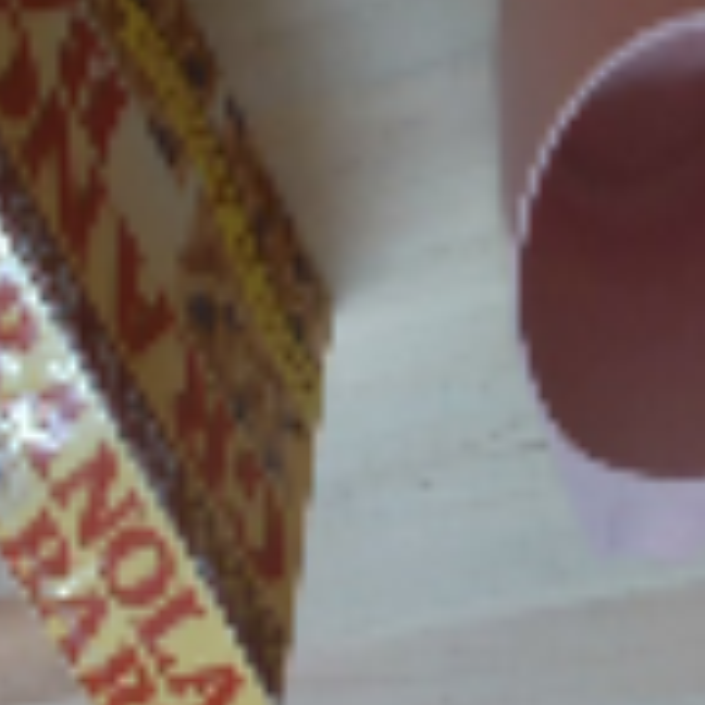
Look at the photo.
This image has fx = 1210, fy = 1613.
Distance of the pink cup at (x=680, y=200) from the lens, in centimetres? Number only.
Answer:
31.2
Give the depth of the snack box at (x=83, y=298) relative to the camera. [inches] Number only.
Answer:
8.9
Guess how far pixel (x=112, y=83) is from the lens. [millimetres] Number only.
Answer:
262
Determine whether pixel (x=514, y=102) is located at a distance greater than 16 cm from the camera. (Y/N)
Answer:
Y
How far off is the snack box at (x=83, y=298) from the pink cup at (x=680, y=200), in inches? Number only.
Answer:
6.4
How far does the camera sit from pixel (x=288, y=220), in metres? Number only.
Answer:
0.331
